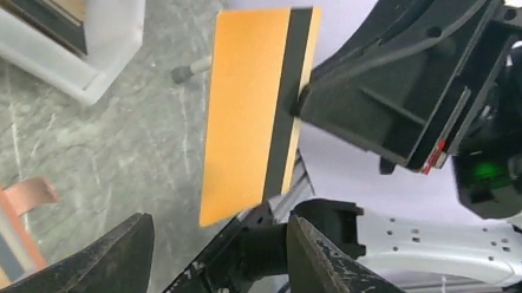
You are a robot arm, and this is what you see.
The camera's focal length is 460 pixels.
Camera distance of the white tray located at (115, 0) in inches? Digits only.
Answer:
15.9
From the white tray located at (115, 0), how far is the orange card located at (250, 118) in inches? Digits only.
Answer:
10.9
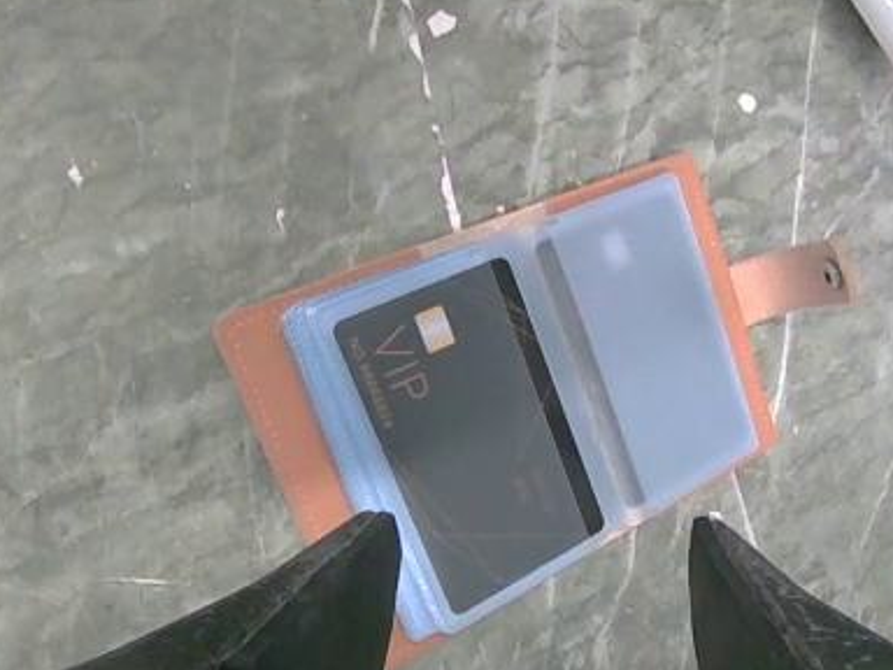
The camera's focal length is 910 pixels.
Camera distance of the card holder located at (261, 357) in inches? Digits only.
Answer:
8.9
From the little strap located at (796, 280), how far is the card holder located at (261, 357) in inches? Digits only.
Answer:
6.7
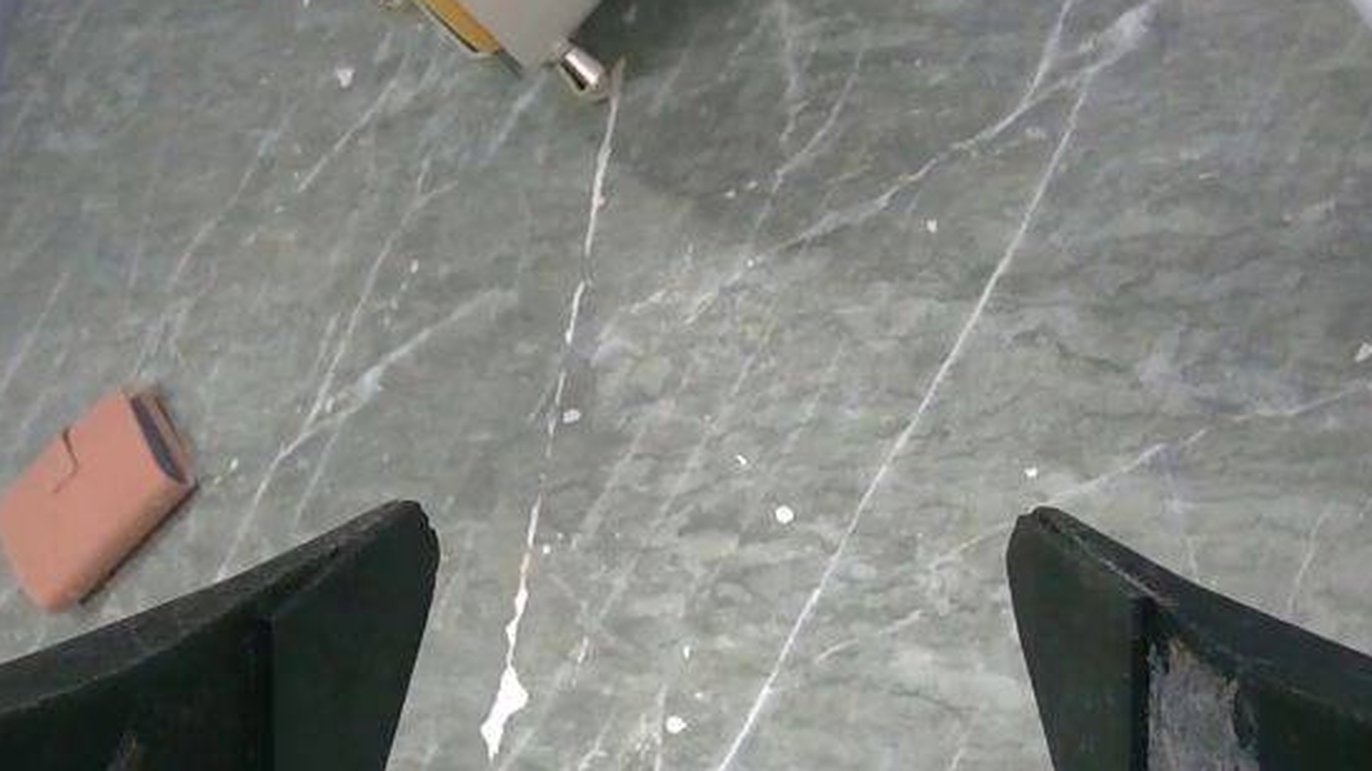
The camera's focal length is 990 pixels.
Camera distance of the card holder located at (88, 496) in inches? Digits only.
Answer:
20.3
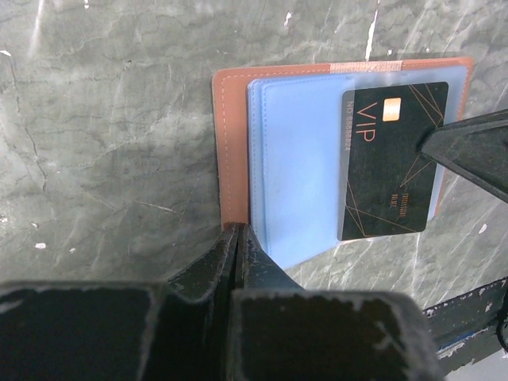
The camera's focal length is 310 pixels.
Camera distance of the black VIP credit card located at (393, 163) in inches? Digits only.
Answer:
6.6
